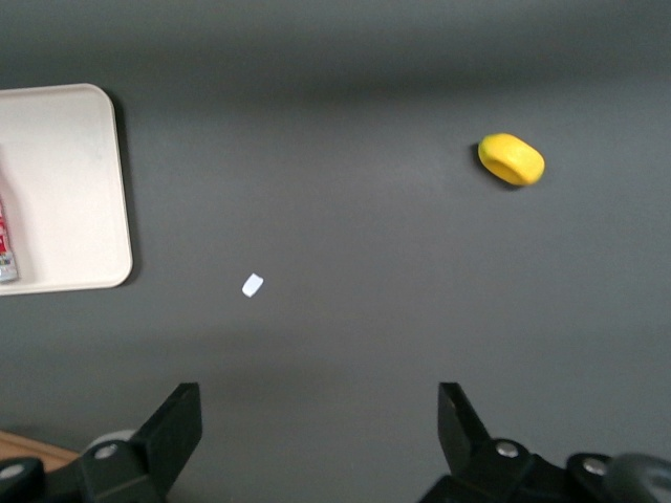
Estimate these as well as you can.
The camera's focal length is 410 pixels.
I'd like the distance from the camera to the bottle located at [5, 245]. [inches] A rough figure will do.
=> 22 in from the camera.
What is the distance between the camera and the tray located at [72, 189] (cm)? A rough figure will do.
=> It's roughly 54 cm from the lens.
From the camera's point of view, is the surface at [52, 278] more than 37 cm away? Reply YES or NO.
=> YES
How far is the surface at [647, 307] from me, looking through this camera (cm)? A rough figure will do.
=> About 55 cm.
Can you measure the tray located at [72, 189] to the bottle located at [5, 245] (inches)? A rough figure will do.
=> It comes to 5 in.
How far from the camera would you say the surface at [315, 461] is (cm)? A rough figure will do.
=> It's 57 cm away.
